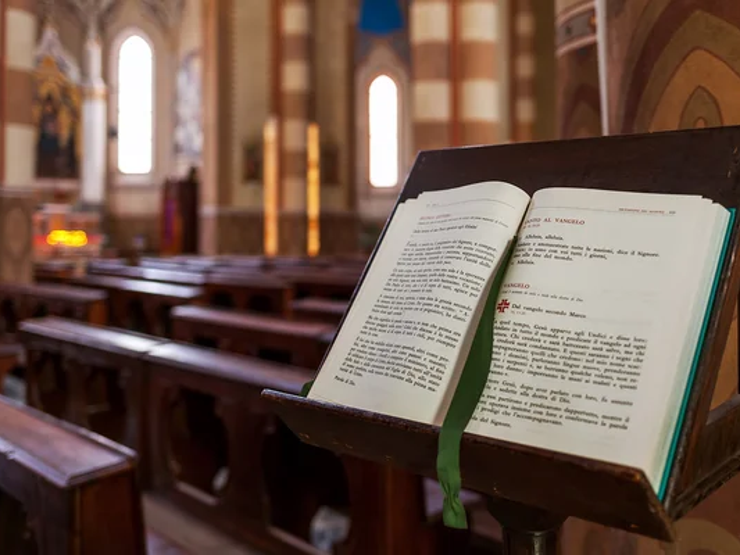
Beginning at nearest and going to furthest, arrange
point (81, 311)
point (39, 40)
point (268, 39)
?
point (81, 311)
point (268, 39)
point (39, 40)

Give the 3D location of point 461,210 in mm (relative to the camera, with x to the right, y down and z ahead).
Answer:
(126, -92, 1023)

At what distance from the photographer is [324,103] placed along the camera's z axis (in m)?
13.6

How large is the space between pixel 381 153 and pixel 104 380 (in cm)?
1465

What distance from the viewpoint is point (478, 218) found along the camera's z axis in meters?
0.98

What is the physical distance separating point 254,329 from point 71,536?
165 centimetres

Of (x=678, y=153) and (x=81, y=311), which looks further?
(x=81, y=311)

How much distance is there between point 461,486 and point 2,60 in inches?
244

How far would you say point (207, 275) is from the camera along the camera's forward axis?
545 centimetres

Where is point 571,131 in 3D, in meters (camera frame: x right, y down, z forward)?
(0.62, -0.45, 2.30)

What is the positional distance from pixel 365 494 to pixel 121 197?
17416 mm

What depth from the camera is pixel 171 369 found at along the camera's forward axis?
2199 millimetres

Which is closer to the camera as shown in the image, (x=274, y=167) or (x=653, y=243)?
(x=653, y=243)

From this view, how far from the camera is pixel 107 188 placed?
58.2 ft

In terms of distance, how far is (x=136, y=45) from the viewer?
17903 mm

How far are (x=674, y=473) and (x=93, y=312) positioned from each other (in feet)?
12.1

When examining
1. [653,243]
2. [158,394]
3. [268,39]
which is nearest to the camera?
[653,243]

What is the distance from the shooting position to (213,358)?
213cm

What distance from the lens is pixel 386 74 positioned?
1707 cm

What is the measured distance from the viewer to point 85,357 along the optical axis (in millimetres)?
2627

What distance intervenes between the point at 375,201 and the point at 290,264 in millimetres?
9239

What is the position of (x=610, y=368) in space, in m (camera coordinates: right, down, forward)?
(0.25, 0.10, 0.78)

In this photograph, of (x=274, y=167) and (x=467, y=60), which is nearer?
(x=467, y=60)
